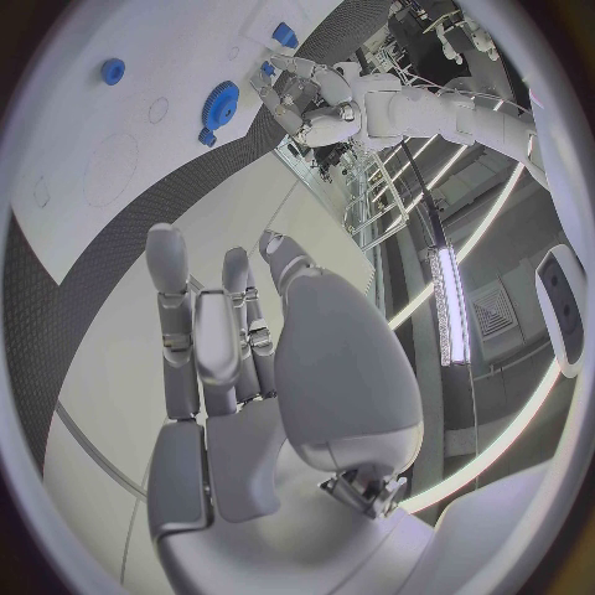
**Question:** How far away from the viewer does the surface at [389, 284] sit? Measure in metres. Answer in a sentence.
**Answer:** The camera is separated from the surface at [389, 284] by 2.14 m.

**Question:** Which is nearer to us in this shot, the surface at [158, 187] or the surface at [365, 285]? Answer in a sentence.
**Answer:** In the comparison between the surface at [158, 187] and the surface at [365, 285], the closer to the camera is the surface at [158, 187].

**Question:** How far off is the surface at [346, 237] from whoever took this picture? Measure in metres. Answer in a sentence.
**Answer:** In camera coordinates, the surface at [346, 237] has a depth of 1.16 m.

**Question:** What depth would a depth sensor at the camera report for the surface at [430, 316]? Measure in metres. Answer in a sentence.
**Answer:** The camera is separated from the surface at [430, 316] by 1.54 m.

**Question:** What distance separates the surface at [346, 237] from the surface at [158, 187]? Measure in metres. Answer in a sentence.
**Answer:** From the surface at [346, 237] to the surface at [158, 187] it is 1.17 m.

